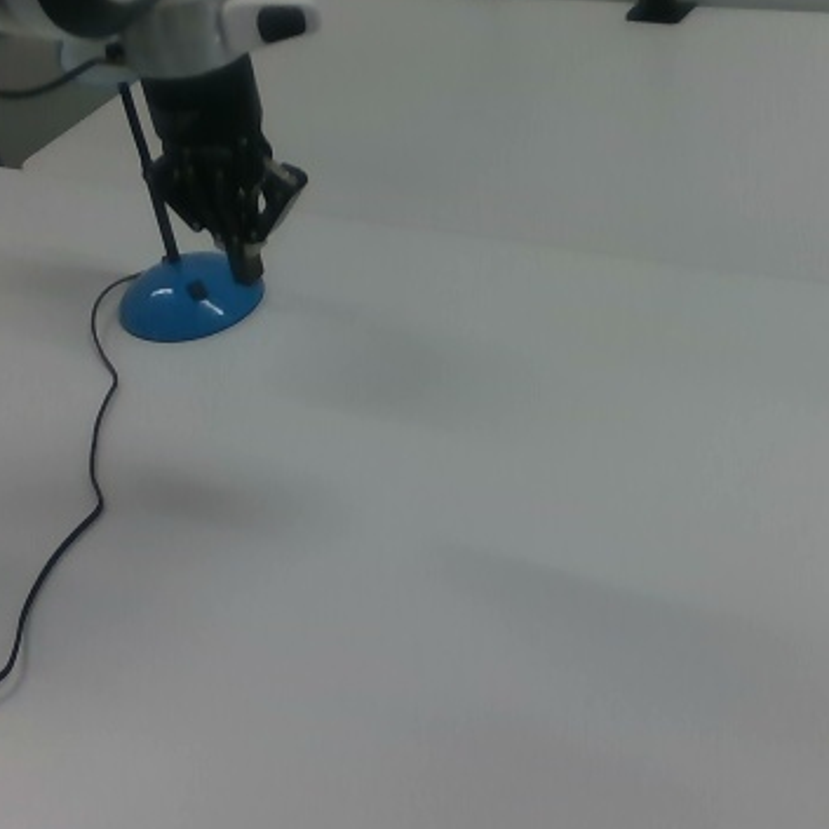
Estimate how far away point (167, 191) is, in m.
1.022
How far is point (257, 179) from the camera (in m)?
0.984
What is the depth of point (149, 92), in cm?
94.2
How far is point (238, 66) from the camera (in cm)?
94.6
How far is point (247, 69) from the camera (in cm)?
95.3
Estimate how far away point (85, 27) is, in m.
0.818
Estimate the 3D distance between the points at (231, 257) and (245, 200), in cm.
4.8
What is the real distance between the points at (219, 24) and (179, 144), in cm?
9.0
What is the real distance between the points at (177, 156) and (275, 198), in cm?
8.1
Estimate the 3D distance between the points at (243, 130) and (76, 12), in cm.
17.5
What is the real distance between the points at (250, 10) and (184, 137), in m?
0.097
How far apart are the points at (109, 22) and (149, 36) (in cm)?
7.8
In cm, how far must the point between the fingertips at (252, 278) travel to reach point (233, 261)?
2.4
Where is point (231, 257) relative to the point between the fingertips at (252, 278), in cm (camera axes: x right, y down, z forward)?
-1.3, -1.5, -1.9
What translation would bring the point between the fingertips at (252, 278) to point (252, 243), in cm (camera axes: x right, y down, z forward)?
0.4, -2.5, -3.0
